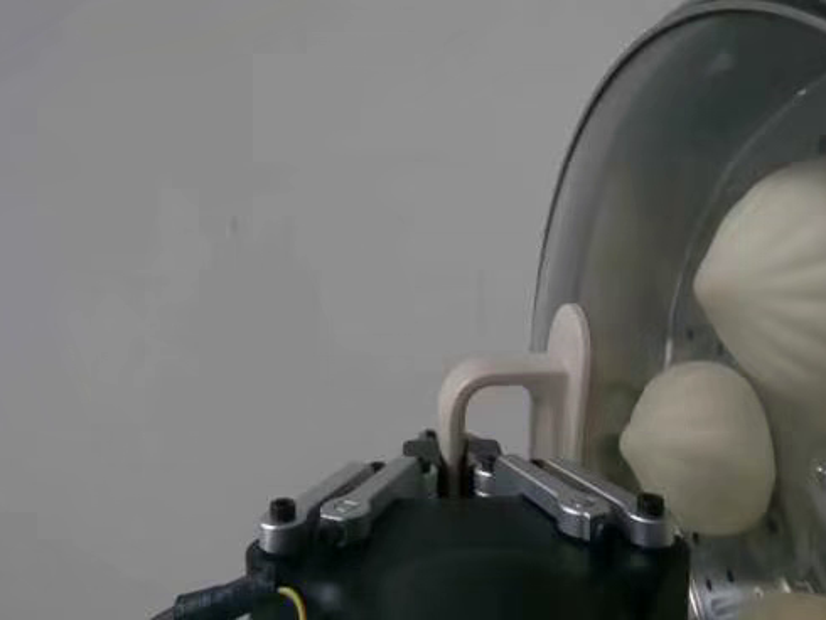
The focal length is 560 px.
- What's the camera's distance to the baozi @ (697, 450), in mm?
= 229
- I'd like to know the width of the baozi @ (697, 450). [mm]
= 59
